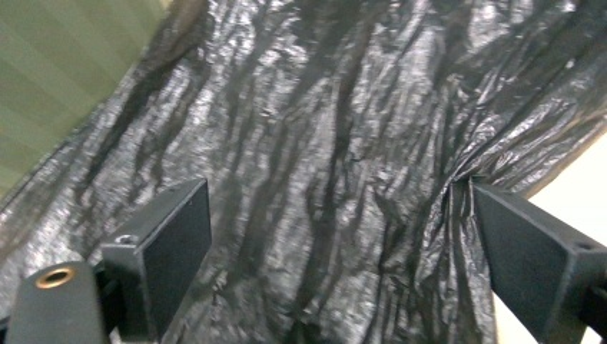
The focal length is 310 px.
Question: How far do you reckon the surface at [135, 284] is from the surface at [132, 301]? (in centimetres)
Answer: About 0.4 cm.

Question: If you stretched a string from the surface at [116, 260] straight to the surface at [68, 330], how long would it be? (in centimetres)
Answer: About 1.6 cm.

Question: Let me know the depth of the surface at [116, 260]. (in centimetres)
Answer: About 5.8 cm.

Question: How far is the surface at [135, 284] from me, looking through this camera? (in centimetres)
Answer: About 5.8 cm.

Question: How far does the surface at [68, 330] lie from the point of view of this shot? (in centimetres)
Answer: About 4.4 cm.

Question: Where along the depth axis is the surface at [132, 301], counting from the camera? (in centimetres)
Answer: About 5.9 cm.

